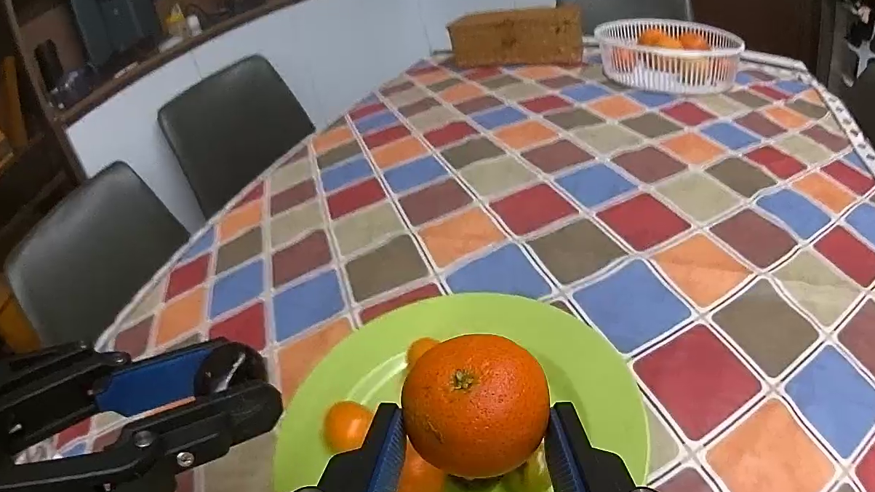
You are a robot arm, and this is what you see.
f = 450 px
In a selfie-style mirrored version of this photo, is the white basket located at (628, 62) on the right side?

No.

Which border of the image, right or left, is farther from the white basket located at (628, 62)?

Left.

